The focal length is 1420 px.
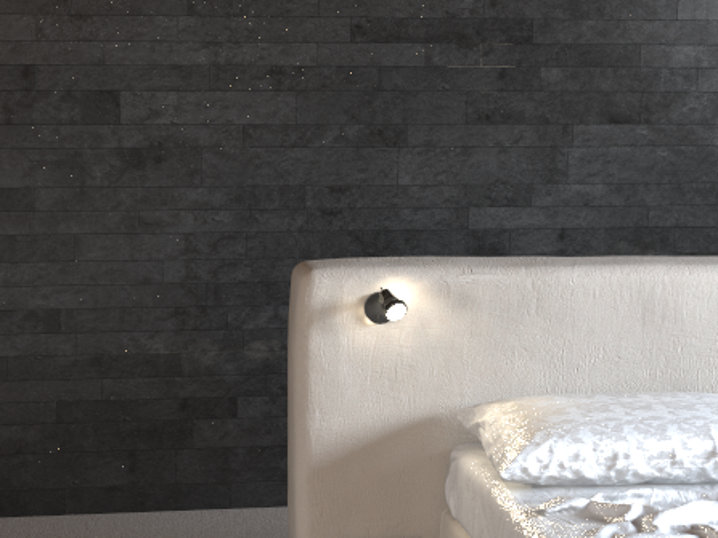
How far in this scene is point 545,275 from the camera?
3.91 m

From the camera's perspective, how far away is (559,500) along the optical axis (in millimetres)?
3280

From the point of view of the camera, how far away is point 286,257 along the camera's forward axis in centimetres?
524

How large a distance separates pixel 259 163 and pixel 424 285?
1.49 meters

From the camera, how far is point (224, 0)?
16.6 feet

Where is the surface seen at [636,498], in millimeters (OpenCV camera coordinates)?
(657, 545, 3388)

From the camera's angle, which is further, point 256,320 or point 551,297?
point 256,320

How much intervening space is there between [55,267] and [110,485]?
84 cm

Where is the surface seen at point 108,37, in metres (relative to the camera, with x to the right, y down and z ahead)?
(-0.88, -0.81, 5.01)

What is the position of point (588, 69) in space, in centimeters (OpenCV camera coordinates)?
(84, -73, 537)

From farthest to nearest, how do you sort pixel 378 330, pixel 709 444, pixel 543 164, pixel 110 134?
pixel 543 164
pixel 110 134
pixel 378 330
pixel 709 444

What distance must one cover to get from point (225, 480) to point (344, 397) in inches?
63.1

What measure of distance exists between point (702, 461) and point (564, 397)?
39 cm

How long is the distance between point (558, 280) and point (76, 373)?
203 centimetres

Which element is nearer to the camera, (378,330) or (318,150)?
(378,330)

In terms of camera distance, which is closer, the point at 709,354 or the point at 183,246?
the point at 709,354

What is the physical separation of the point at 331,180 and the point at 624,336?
1.60 meters

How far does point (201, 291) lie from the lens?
205 inches

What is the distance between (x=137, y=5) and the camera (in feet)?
16.5

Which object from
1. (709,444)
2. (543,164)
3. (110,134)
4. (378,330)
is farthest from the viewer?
(543,164)

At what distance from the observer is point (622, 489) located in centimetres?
350

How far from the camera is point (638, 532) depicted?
125 inches

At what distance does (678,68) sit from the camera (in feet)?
17.8
